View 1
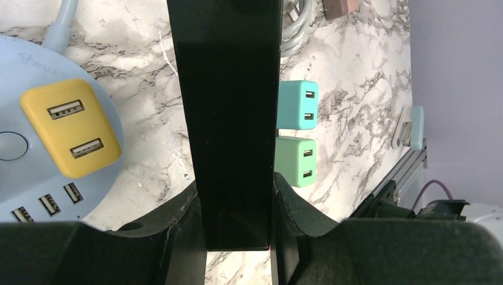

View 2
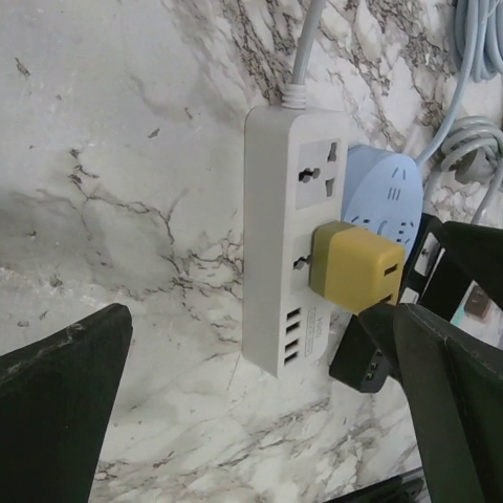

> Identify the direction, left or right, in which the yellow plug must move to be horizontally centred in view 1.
right
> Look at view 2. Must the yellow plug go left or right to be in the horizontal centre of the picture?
left
